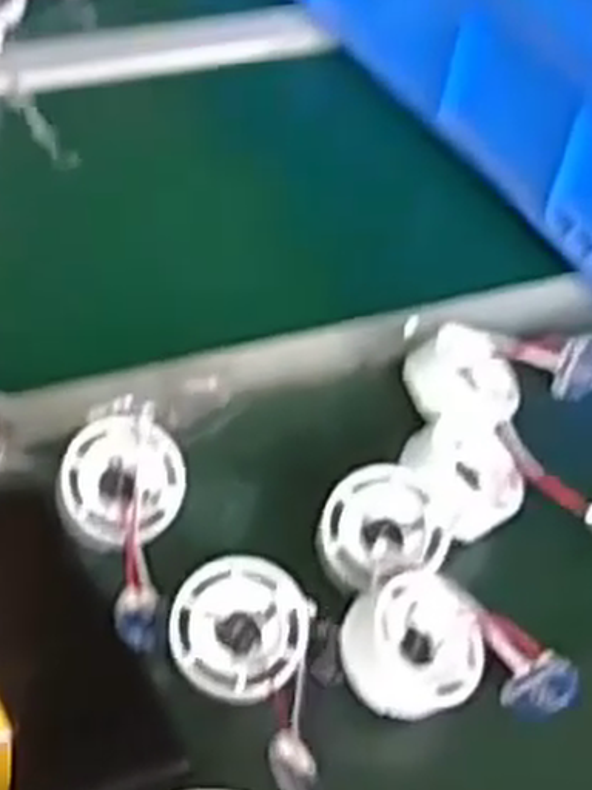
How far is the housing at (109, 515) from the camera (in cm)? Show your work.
Endpoints: (159, 423), (118, 635)
Physical size ~ 9.5 cm
Size in pixels = sqrt((159 - 118)**2 + (635 - 423)**2) = 216 px
Focal length ~ 1220 px
Distance = focal length * physical size / size in pixels = 1220 * 9.5 / 216 = 53.7 cm
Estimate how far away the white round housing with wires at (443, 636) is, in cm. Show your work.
Endpoints: (346, 681), (574, 668)
Physical size ~ 9.5 cm
Size in pixels = sqrt((574 - 346)**2 + (681 - 668)**2) = 228 px
Distance = focal length * physical size / size in pixels = 1220 * 9.5 / 228 = 50.8 cm
